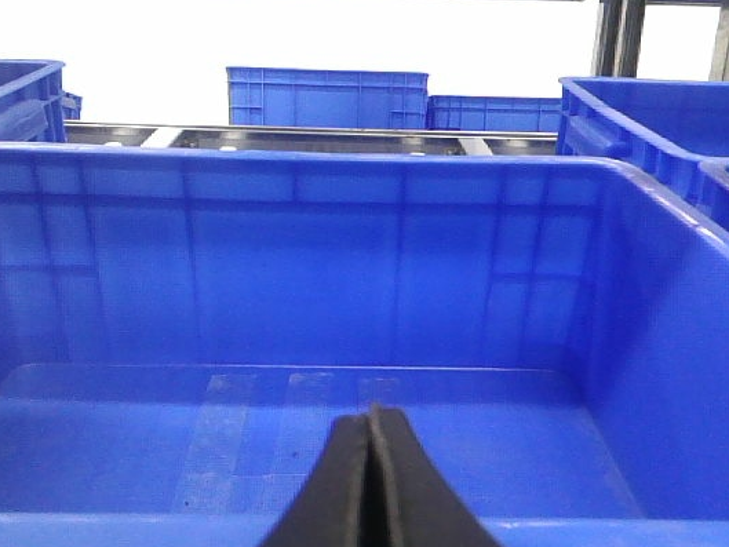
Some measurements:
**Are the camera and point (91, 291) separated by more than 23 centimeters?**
Yes.

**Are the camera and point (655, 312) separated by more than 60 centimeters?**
No.

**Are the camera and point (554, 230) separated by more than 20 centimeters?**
Yes.

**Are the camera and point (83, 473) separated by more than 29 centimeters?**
Yes.

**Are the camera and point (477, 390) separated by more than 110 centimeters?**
No.

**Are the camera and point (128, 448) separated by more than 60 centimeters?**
No.

